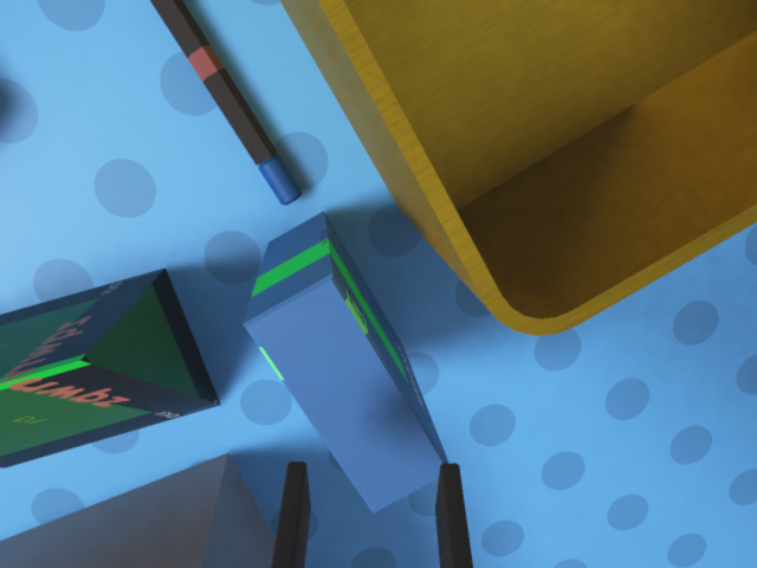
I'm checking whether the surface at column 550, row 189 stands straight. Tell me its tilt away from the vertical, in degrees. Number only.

0

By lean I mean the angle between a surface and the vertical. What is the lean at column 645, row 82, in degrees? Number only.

90

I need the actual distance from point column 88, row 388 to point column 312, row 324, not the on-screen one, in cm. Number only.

6.3

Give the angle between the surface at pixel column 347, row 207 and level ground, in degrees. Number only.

0

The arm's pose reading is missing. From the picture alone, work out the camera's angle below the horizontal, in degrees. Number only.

72

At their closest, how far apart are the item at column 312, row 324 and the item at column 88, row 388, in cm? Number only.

3.5

